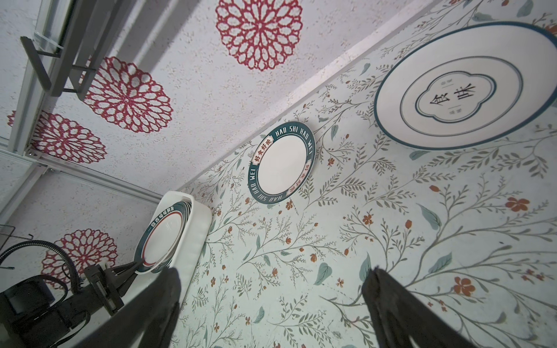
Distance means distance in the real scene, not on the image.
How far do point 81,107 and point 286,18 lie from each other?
21.47 inches

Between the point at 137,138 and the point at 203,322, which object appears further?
the point at 137,138

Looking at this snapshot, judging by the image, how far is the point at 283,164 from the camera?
1.355 ft

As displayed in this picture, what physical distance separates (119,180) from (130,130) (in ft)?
0.927

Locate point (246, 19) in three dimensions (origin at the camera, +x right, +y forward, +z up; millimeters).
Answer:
(-59, 380, 274)

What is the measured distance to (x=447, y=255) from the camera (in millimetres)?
205

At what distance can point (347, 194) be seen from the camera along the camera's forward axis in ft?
0.994

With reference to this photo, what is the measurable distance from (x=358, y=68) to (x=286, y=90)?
17.9 cm

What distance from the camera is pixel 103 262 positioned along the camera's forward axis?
636mm

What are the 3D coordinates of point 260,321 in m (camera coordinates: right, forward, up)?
(-0.026, 0.312, -0.229)

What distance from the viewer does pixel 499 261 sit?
0.594 feet

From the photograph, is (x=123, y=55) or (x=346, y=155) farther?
(x=123, y=55)

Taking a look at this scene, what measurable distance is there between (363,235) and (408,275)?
6.2 cm

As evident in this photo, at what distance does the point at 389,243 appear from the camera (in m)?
0.242

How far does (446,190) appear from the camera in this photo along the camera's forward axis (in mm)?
227

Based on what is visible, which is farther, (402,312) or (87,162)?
(87,162)

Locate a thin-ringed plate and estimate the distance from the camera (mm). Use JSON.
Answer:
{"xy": [464, 87], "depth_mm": 252}

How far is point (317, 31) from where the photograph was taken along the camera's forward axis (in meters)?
0.404
